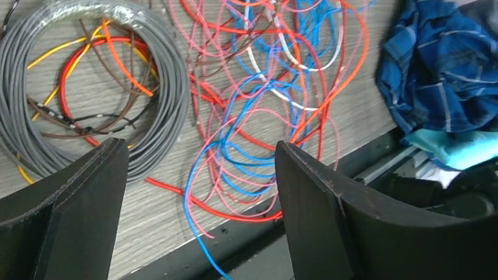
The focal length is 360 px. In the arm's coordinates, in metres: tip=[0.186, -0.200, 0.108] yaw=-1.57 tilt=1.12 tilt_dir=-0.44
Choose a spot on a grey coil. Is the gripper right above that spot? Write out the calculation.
Grey coil: pixel (18, 136)
Going straight down, the gripper lands at: (95, 141)
Gap right in the image ≈ -0.047 m
Gap up in the image ≈ 0.004 m
Image right, in the arm's axes = (cos(yaw), sin(yaw)) = (cos(-1.57), sin(-1.57)) = (0.001, -1.000)
Image up, in the arm's axes = (-sin(yaw), cos(yaw)) = (1.000, 0.001)
Move = gap right × image right + gap up × image up = -0.047 × (0.001, -1.000) + 0.004 × (1.000, 0.001) = (0.004, 0.047) m
New position = tip + move = (0.186, -0.200) + (0.004, 0.047) = (0.190, -0.153) m
Distance to move = √(0.004² + 0.047²) = 0.047 m
Lined up (within 0.02 m)? 0.047 ≥ 0.02, so no
